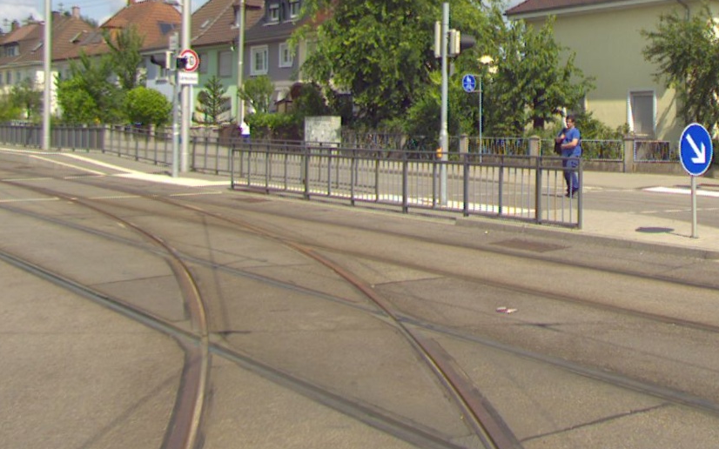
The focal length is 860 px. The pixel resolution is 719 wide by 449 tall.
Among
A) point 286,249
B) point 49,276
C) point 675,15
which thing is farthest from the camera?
point 675,15

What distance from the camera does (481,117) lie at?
1201 inches

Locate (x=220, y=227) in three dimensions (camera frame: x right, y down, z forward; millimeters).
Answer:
(-1857, 12, 12177)

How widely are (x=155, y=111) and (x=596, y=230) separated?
45.1 m

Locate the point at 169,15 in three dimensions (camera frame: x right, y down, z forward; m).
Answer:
(-15.43, -16.50, 71.43)

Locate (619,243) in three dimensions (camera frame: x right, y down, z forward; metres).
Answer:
(3.08, 0.22, 10.07)

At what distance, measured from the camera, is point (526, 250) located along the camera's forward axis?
9930 millimetres

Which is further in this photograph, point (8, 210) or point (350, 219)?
point (8, 210)

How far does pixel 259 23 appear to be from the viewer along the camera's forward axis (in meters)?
52.7

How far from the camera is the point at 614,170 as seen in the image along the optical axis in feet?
89.8

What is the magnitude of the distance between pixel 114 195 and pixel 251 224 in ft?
19.0

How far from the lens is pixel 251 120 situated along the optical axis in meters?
43.1

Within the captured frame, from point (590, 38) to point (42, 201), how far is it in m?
23.6

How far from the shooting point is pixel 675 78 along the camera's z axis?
2619 cm

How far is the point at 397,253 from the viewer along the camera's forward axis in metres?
9.77

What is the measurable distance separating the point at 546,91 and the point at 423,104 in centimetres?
526

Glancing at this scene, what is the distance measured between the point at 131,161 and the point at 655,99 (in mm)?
18403

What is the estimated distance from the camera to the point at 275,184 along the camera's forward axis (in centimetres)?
1917

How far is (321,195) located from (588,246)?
7.37 meters

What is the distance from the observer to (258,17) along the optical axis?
53687mm

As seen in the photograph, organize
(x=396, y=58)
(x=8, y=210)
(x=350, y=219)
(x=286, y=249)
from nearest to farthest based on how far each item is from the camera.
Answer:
1. (x=286, y=249)
2. (x=350, y=219)
3. (x=8, y=210)
4. (x=396, y=58)

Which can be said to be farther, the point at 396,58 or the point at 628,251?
the point at 396,58

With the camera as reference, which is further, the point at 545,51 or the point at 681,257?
the point at 545,51
